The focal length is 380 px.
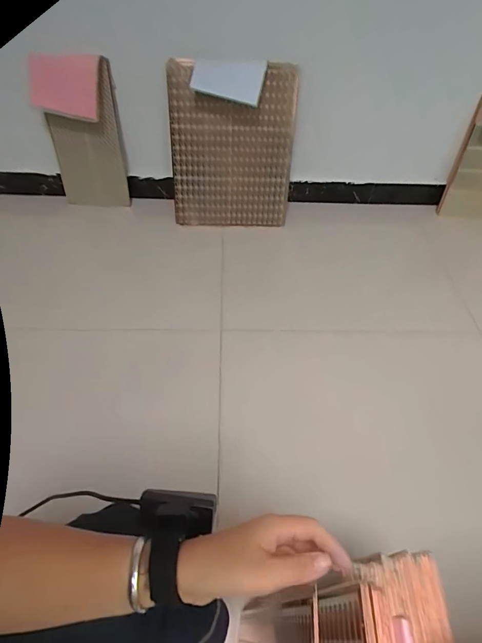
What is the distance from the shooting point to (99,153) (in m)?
1.345

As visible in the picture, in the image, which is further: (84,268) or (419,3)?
(84,268)

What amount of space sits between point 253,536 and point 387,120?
143.0 cm

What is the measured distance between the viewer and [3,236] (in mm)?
1532

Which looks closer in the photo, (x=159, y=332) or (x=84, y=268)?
(x=159, y=332)

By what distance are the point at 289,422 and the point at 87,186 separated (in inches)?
44.08

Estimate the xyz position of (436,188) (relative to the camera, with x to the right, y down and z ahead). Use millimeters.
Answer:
(778, -528, 1520)

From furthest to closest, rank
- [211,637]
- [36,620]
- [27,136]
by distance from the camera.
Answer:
1. [27,136]
2. [211,637]
3. [36,620]

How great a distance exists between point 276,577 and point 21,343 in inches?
40.80

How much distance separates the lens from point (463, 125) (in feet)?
4.526

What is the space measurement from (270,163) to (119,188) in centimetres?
58.4

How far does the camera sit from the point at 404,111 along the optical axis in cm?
129.3

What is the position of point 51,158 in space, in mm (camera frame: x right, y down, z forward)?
(-667, -573, 1338)

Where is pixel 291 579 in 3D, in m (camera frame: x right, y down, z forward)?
(0.039, 0.200, 0.296)

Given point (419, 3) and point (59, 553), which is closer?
point (59, 553)

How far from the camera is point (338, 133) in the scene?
4.434ft

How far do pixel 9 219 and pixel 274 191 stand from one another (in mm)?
1036

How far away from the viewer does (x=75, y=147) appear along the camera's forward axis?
51.53 inches

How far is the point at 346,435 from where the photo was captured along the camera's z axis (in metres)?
1.123

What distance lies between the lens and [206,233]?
152.6 centimetres

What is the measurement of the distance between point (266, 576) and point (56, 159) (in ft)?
4.811

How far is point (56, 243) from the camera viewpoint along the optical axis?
1.584m

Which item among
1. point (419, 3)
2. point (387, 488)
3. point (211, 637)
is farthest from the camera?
point (387, 488)
